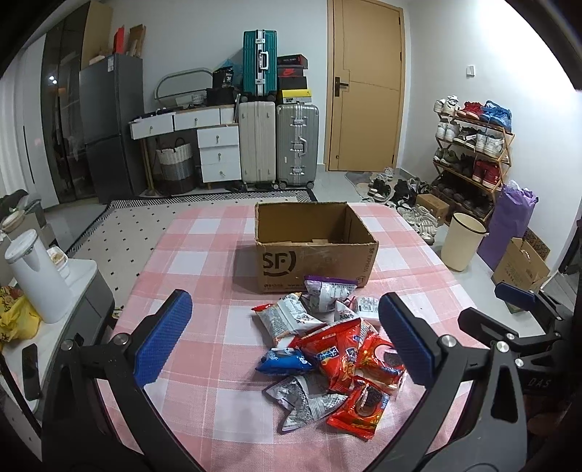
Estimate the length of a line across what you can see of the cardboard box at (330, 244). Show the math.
Actual size ≈ 25.2 cm
Opposite edges: (257, 248), (378, 243)
Size in pixels = √((378 − 257)² + (248 − 243)²) = 121 px
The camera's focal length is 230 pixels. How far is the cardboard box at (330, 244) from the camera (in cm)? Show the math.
Distance = focal length × actual size / size in pixels = 230 × 25.2 / 121 = 47.9 cm
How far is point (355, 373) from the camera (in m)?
0.265
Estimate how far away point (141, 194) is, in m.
2.486
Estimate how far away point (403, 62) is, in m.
2.563
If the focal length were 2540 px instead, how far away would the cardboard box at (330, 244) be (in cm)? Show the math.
Distance = focal length × actual size / size in pixels = 2540 × 25.2 / 121 = 529.0 cm
